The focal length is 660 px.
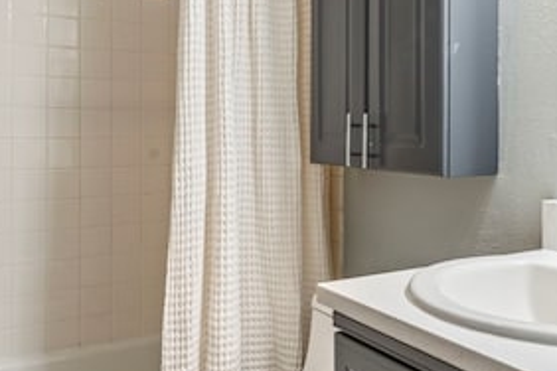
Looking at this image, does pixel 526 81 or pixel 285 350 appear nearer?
pixel 526 81

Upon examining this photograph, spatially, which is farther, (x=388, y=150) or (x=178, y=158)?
(x=178, y=158)

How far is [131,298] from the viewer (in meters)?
2.66

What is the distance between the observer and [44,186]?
2483 millimetres

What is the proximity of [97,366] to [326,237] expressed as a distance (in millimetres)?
1011

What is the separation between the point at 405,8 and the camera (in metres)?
1.48

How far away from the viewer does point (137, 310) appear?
8.78 feet

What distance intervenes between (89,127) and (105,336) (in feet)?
2.58

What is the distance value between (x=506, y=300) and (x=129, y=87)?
5.86 ft

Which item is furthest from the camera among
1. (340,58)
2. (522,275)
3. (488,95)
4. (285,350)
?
(285,350)

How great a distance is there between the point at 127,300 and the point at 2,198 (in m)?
0.59

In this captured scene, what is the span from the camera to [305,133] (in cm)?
211

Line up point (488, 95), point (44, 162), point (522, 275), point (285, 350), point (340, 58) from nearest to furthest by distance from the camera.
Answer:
point (522, 275), point (488, 95), point (340, 58), point (285, 350), point (44, 162)

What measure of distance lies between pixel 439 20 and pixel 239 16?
721 millimetres

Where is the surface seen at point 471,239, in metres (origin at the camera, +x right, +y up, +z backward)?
(0.49, -0.14, -1.64)

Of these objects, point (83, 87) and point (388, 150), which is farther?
point (83, 87)

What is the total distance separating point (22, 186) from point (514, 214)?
1.73 metres

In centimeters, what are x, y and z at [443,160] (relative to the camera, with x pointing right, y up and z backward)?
(37, 6, -142)

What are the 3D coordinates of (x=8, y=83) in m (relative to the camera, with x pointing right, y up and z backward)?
(-0.92, 0.36, -2.40)

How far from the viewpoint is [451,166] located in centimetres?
144

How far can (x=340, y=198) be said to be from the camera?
2222 millimetres

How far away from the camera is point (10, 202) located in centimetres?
244

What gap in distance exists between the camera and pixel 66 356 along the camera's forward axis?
254 cm
